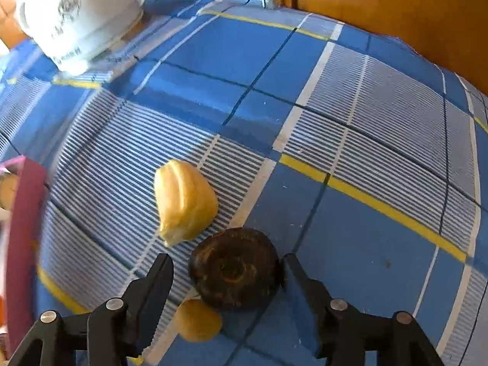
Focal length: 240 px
Input: Depth of the dark brown round fruit @ (234, 272) from the viewer?
[A] 2.9 inches [B] 4.2 inches
Output: [B]
Input: What's the minimum gripper opening that fits around the dark brown round fruit @ (234, 272)?
[A] 3.7 inches [B] 7.7 inches [C] 0.8 inches [D] 1.7 inches
Output: [D]
Input: Depth to the small tan round fruit @ (198, 318), please.
[A] 8.8 inches [B] 4.1 inches [C] 6.0 inches
Output: [B]
